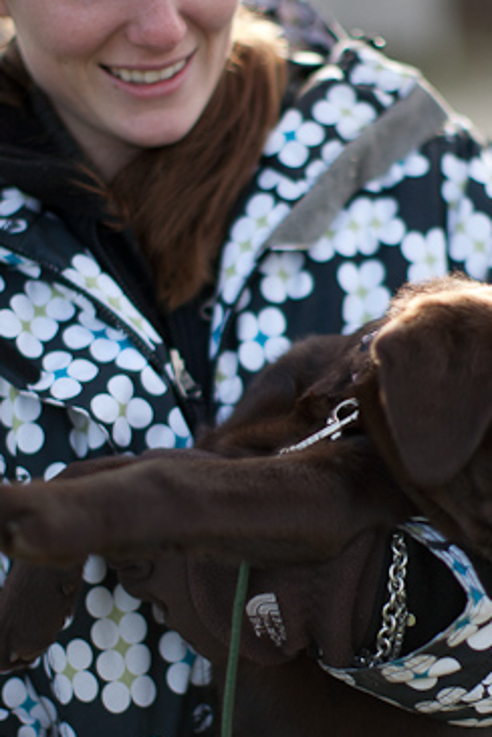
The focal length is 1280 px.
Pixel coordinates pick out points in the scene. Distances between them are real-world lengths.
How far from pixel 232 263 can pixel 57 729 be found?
816 mm

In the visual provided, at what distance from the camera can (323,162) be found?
88.1 inches

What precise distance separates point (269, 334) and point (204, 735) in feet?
2.19

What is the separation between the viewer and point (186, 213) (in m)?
2.24

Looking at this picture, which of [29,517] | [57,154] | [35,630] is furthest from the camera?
[57,154]

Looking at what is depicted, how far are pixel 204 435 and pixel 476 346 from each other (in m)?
0.50

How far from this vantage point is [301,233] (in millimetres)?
2185

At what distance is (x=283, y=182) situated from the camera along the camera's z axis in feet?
7.38

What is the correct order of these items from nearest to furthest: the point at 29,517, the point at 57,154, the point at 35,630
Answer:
the point at 29,517, the point at 35,630, the point at 57,154

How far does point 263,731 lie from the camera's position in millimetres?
2029

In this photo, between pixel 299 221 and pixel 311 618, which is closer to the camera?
pixel 311 618

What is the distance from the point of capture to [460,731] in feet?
6.60

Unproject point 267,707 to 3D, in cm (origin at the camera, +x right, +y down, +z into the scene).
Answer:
(3, 53, 202)

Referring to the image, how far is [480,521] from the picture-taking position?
184 cm

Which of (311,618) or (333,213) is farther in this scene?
(333,213)

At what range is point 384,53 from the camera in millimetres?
2580

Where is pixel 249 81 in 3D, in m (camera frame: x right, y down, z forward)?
(0.01, -0.53, 2.37)

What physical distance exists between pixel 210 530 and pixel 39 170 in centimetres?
81

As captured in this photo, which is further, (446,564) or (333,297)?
(333,297)

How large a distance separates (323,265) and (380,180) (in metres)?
0.18

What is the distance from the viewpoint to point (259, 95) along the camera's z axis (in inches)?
93.4

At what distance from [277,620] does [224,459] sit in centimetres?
25

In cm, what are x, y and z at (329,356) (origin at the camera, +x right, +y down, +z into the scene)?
(13, -2, 206)
